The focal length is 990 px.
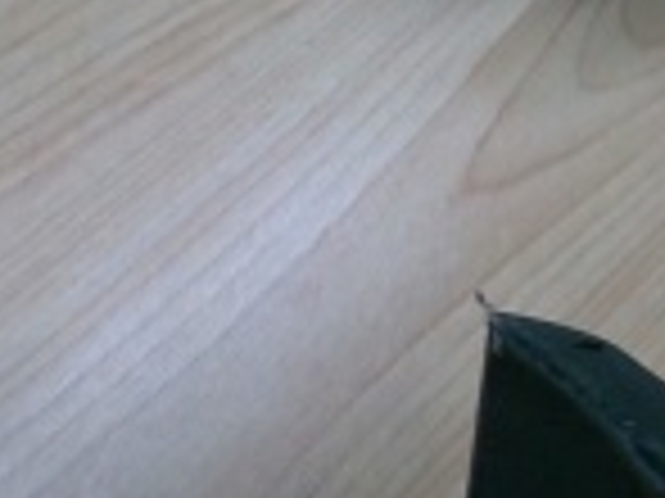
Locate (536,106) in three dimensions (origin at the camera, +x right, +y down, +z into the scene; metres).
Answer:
(0.032, -0.023, 0.171)

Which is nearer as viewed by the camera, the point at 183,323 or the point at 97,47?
the point at 183,323

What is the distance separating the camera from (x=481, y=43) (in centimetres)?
17.8

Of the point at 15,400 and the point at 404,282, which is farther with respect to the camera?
the point at 404,282

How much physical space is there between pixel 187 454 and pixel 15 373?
2.6 cm

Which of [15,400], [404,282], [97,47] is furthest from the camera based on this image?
[97,47]

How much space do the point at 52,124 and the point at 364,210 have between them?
0.169ft

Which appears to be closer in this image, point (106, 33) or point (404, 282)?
point (404, 282)

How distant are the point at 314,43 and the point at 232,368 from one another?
0.066 m

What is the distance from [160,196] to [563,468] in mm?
81

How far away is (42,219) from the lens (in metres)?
0.144

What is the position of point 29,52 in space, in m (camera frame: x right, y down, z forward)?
(-0.052, -0.034, 0.165)

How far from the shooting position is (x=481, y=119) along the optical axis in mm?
168

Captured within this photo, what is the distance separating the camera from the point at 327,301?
0.467 ft

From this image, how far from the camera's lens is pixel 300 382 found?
5.26 inches

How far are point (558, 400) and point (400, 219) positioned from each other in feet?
0.221

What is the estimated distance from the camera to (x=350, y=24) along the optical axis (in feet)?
0.582

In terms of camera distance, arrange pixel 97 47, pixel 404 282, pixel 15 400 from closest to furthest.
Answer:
pixel 15 400 → pixel 404 282 → pixel 97 47

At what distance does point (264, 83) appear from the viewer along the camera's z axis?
16.7 cm

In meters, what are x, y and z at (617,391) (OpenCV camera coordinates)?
(0.023, 0.012, 0.088)

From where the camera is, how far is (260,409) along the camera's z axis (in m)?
0.130

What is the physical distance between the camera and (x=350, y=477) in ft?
0.415
